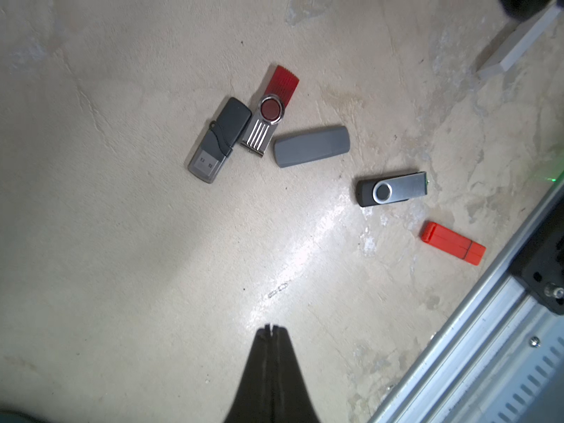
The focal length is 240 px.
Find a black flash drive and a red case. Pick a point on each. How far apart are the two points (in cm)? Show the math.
Black flash drive: at (215, 148), depth ~ 15.2 cm
Red case: at (438, 237), depth ~ 18.9 cm
Difference across the image ~ 17.9 cm
Depth difference = 18.9 - 15.2 = 3.7 cm
Distance = sqrt(difference across the image**2 + depth difference**2) = sqrt(17.9**2 + 3.7**2) = 18.3 cm
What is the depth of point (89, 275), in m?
0.158
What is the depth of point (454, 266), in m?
0.203
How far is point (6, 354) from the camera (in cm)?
15.7
